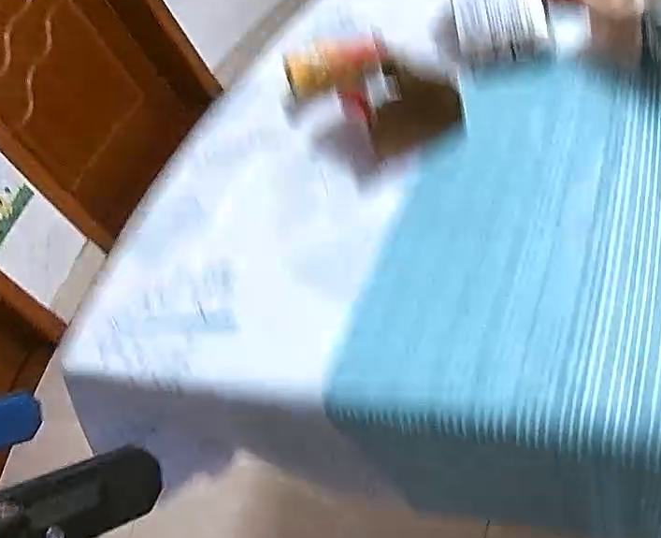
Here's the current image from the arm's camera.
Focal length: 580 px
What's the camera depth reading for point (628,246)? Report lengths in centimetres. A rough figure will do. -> 22
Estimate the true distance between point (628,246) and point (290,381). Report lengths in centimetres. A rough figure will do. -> 16
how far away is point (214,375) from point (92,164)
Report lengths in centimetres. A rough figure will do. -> 208
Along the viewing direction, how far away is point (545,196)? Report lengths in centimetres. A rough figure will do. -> 25
